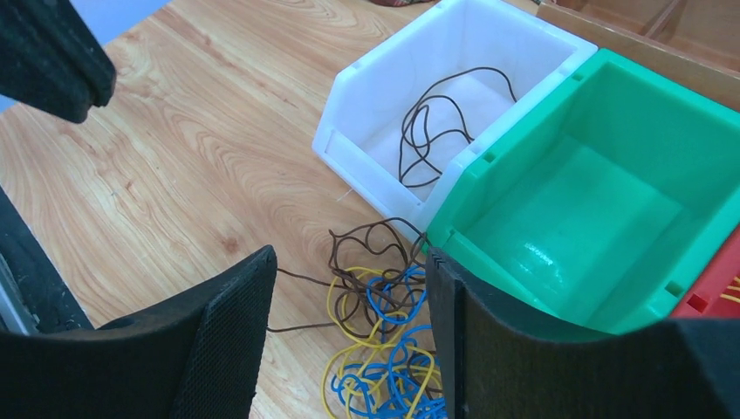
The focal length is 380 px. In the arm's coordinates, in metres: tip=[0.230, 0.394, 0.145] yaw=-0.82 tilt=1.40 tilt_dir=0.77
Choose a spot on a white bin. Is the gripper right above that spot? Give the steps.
White bin: pixel (469, 34)
Going straight down, the gripper lands at: (378, 323)
Error right in the picture ≈ 0.086 m
Error up in the picture ≈ 0.236 m
Picture right, in the arm's axes = (cos(yaw), sin(yaw)) = (cos(-0.82), sin(-0.82)) = (0.682, -0.731)
Picture up, in the arm's axes = (-sin(yaw), cos(yaw)) = (0.731, 0.682)
Move = error right × picture right + error up × picture up = 0.086 × (0.682, -0.731) + 0.236 × (0.731, 0.682) = (0.231, 0.098) m
New position = tip + move = (0.230, 0.394) + (0.231, 0.098) = (0.461, 0.492) m
Distance to move = √(0.231² + 0.098²) = 0.251 m
Lined up (within 0.02 m)? 0.251 ≥ 0.02, so no
